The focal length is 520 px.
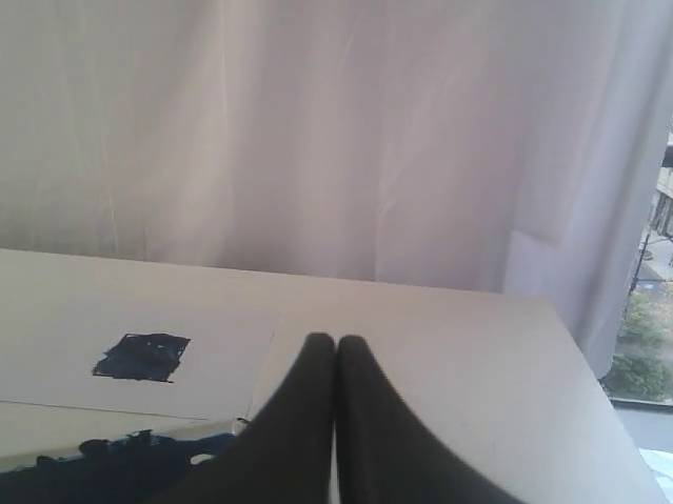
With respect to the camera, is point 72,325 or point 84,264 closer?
point 72,325

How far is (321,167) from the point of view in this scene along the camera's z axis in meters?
0.81

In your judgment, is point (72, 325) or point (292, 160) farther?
point (292, 160)

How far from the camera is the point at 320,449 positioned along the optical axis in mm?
92

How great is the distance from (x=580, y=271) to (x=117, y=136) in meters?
0.78

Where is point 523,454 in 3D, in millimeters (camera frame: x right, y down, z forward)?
(182, 196, 517)

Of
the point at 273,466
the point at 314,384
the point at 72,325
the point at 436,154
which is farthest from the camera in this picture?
the point at 436,154

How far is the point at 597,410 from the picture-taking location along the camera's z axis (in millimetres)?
578

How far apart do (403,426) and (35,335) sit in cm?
71.6

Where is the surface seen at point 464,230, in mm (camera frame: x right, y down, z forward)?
(209, -35, 846)

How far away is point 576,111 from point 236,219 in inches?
21.62

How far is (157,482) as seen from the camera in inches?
2.39

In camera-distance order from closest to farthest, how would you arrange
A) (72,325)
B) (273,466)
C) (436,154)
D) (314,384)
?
(273,466), (314,384), (72,325), (436,154)

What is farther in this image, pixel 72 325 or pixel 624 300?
pixel 624 300

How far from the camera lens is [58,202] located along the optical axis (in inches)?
35.33

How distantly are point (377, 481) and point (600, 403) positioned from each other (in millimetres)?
621

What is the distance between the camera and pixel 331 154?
31.62 inches

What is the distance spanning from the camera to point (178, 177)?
0.86 meters

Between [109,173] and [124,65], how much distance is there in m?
0.18

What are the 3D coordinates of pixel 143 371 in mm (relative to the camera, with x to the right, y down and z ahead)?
(-222, 138, 608)

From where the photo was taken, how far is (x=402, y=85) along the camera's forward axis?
746 mm

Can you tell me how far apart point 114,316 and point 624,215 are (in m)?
0.76

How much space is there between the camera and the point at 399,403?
0.266ft
